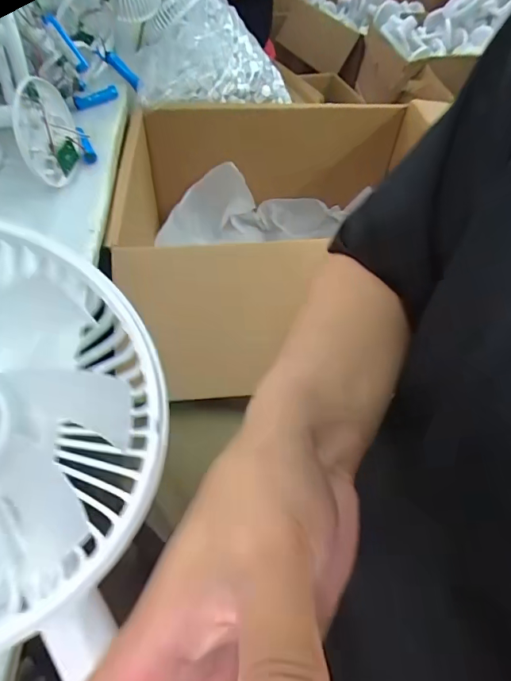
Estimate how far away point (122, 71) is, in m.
0.71
